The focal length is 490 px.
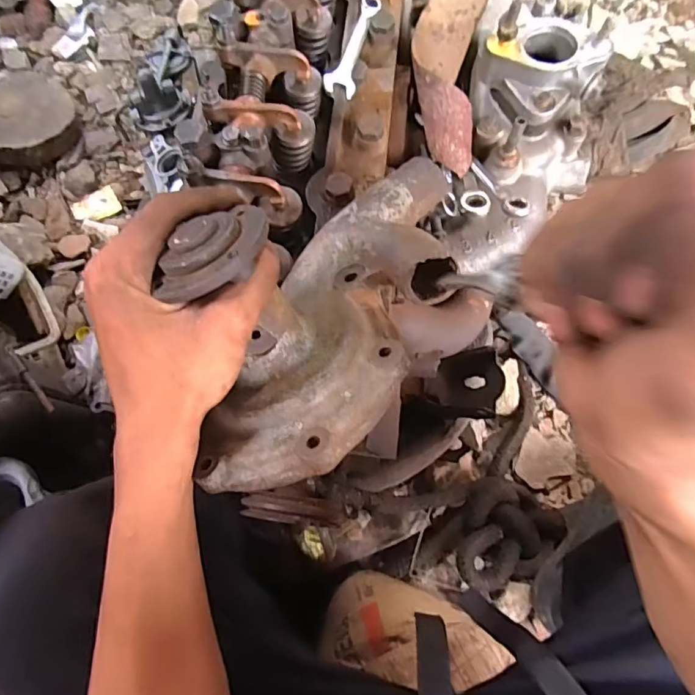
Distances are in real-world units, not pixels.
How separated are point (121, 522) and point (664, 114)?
48.01 inches

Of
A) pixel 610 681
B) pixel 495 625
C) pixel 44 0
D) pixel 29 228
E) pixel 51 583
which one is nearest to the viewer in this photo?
pixel 51 583

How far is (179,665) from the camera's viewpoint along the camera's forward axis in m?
0.236

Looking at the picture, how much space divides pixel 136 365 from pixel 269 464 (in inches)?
3.06

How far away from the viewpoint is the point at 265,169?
0.337 m

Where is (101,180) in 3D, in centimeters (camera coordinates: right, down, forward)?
(-54.2, -36.7, 100.8)

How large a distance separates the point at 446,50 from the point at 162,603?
17.94 inches

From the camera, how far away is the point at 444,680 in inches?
14.61

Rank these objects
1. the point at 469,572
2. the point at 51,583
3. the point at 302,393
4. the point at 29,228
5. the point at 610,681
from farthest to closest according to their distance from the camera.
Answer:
1. the point at 29,228
2. the point at 469,572
3. the point at 610,681
4. the point at 51,583
5. the point at 302,393

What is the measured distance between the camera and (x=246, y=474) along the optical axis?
0.236 m

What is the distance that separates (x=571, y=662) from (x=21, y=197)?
1189mm

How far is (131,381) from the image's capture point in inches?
8.54

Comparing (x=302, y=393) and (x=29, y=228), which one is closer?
(x=302, y=393)

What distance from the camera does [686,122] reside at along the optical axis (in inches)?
40.92

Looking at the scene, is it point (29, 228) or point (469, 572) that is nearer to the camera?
point (469, 572)

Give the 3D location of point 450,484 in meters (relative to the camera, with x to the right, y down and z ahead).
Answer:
(0.151, 0.206, 0.770)

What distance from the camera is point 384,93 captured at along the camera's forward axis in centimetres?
39.7

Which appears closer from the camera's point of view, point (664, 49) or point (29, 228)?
point (29, 228)

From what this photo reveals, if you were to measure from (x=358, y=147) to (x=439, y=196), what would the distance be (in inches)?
3.79

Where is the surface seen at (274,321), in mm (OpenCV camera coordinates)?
(-38, -14, 243)

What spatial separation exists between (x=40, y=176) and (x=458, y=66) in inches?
38.50

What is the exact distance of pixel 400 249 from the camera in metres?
0.268

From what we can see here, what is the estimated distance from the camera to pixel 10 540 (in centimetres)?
29.0
